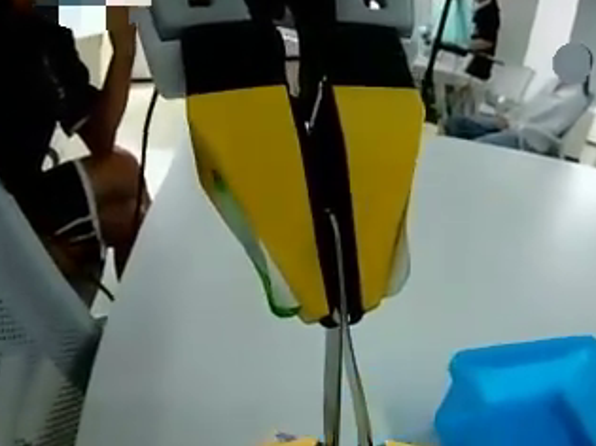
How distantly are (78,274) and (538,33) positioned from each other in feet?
14.84

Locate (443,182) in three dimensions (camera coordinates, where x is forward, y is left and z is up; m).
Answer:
(0.532, -0.202, 0.060)

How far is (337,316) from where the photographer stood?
0.245 feet

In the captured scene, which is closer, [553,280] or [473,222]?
[553,280]

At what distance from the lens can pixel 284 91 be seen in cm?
7.8

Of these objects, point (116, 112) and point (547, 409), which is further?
point (116, 112)

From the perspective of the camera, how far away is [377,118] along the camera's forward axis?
0.08 metres

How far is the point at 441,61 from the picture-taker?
2.08m

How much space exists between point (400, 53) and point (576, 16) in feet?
14.47

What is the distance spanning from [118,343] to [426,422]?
20.3 centimetres

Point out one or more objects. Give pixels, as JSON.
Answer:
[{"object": "thin metal tweezers", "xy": [333, 399]}]

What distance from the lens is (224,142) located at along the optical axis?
7.4 centimetres

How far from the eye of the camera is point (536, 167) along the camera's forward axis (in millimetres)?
687

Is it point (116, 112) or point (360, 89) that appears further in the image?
point (116, 112)

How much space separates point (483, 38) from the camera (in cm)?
203.5

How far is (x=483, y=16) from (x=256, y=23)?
2.54 m

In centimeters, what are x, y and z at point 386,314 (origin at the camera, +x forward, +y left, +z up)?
(28.8, -6.6, -6.8)

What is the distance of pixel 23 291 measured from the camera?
7.94 inches
